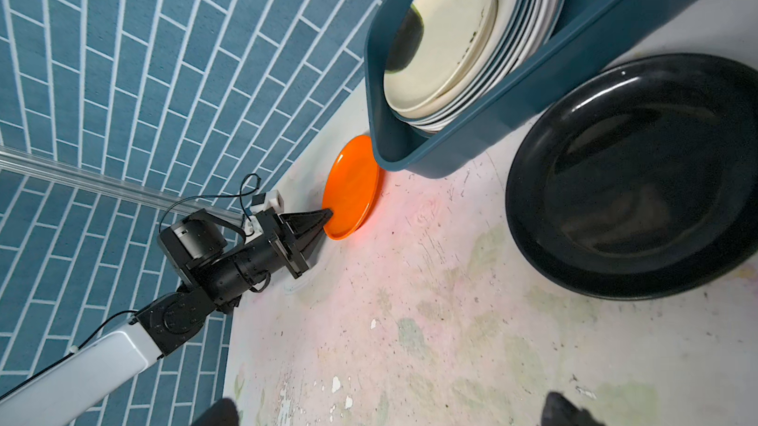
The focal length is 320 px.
Q1. Tell me the gap between the fingertips and the black plate at (655, 178). Reply in plain English.
A1. approx 21.7 centimetres

Q2. Figure out whether the orange plate at (353, 180) lies left or right of the hand. Reply in plain English.
A2. It's left for the orange plate at (353, 180).

Q3. From the fingertips, how far forward (along the gripper axis) is the orange plate at (353, 180)? Reply in plain English.
A3. That'd be 40.8 centimetres.

